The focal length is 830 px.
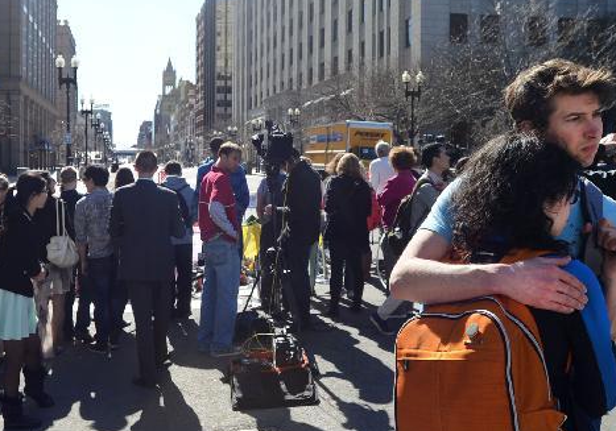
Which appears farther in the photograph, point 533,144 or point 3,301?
point 3,301

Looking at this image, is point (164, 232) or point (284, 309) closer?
point (164, 232)

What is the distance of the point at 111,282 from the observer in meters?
9.18

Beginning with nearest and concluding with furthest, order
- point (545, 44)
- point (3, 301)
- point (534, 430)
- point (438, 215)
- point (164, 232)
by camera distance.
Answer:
point (534, 430) < point (438, 215) < point (3, 301) < point (164, 232) < point (545, 44)

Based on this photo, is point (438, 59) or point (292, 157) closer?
point (292, 157)

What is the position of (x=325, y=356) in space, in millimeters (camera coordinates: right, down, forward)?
(177, 1479, 8654)

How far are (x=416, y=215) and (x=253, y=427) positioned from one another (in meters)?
3.81

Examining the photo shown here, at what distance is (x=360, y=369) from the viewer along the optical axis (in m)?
8.12

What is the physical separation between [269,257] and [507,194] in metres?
8.39

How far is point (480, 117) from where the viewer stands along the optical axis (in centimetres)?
4647

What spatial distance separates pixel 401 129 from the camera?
51.0 m

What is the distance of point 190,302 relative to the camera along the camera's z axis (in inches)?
454

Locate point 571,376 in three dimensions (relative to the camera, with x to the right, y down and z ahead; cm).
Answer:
(66, 41, 212)

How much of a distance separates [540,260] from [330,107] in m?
64.9

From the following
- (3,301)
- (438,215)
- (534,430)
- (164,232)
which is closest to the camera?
(534,430)

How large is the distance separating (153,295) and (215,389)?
1.06m

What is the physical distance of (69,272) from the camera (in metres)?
8.74

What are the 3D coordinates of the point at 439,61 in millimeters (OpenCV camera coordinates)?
(8104, -9492, 52239)

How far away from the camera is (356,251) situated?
11.0m

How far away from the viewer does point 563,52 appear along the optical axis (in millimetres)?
49560

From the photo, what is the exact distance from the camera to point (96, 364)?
8.47 m

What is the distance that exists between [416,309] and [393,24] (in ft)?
204

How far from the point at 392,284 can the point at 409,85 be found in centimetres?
4211
